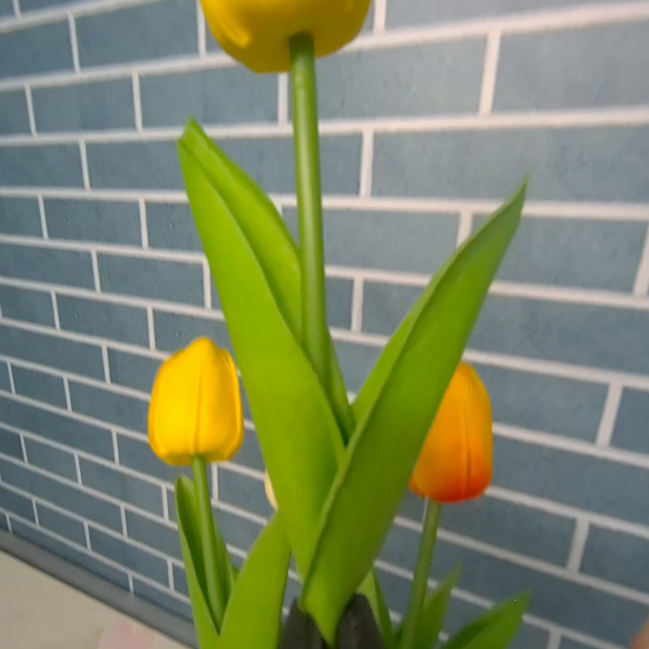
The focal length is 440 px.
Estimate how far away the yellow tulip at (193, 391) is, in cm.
14.3
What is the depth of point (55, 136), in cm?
37.2
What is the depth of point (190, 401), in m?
0.146
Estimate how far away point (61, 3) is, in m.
0.335
